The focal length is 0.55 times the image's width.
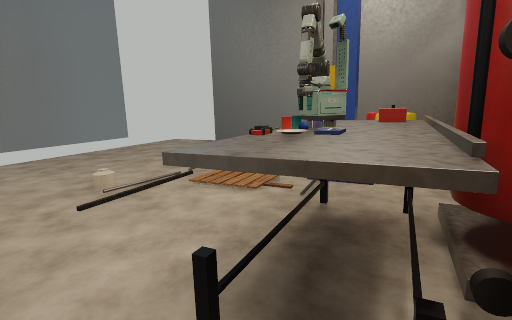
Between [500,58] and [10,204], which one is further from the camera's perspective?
[10,204]

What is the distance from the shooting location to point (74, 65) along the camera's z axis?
899.1cm

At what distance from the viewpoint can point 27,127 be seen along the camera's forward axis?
7.955 m

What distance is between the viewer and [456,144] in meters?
0.932

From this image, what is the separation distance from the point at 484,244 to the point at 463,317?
2.153ft

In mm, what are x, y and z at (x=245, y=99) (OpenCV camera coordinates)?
(-281, -1618, 7634)

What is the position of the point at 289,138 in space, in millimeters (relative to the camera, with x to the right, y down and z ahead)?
(156, -100, 1332)

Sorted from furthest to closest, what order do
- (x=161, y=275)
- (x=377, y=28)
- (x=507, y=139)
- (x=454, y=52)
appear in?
(x=377, y=28), (x=454, y=52), (x=161, y=275), (x=507, y=139)

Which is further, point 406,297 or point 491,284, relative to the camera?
point 406,297

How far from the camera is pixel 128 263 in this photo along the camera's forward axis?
1887mm

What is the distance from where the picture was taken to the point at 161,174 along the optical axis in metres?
4.475

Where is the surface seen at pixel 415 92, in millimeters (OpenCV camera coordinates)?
(3275, -1386, 5862)

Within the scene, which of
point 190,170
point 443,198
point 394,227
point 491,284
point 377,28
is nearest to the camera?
point 491,284

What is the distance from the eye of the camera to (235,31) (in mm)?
7424

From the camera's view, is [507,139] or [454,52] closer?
[507,139]

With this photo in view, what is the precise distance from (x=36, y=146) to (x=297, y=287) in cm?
933.3

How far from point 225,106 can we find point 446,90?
5.157 m

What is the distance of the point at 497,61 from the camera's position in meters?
1.472

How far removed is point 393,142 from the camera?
1097mm

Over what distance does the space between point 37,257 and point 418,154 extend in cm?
242.0

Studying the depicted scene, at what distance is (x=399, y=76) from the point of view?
5941 mm

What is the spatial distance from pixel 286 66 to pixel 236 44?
60.61 inches

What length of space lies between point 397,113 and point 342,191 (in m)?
1.310
